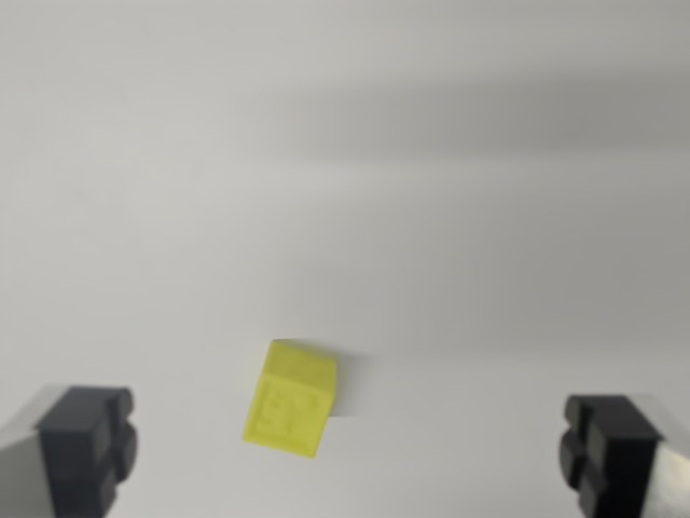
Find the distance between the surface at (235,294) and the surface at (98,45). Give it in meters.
0.194m

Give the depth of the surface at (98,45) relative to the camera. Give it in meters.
0.371m

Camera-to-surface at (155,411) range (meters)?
0.441m

